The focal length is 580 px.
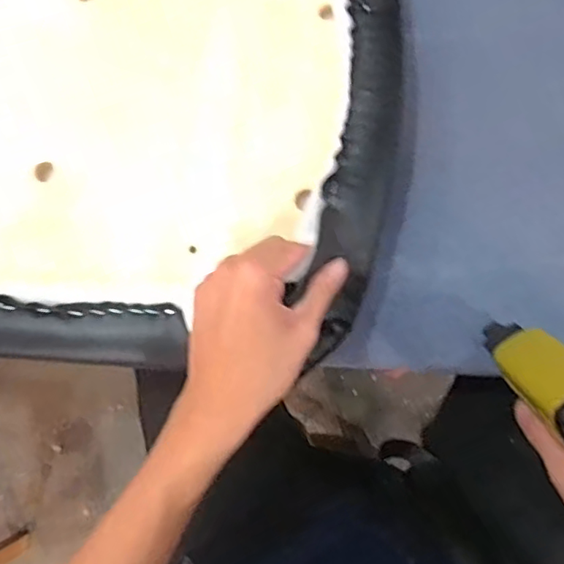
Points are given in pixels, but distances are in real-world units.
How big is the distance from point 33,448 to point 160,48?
3.442 ft

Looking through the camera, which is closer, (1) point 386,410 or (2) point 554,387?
(2) point 554,387

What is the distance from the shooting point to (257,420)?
14.71 inches

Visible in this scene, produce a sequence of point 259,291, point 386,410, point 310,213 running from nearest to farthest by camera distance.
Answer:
1. point 259,291
2. point 310,213
3. point 386,410

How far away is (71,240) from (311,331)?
218 mm

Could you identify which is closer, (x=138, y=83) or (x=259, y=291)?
(x=259, y=291)

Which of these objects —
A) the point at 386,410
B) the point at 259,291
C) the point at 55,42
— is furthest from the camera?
the point at 386,410

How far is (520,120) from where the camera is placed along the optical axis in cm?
50.4

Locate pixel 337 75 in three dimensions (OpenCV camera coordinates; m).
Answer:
(0.046, -0.171, 0.460)

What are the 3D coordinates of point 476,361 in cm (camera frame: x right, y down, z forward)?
(15.8, 6.3, 48.9)

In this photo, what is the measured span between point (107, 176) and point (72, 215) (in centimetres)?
4.3

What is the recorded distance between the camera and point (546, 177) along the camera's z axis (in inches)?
19.69

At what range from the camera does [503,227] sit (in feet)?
1.627

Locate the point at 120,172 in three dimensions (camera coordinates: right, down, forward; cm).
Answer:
(-13.7, -9.3, 47.4)

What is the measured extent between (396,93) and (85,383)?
3.361 feet

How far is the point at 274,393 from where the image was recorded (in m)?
0.377

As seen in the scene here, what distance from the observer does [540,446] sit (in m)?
0.400

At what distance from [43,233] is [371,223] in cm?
26.8

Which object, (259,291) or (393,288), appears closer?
(259,291)

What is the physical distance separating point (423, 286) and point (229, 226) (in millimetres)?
170

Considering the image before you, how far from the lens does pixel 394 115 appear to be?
0.475m

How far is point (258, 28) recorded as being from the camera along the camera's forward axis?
18.88 inches

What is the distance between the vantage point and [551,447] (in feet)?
1.279
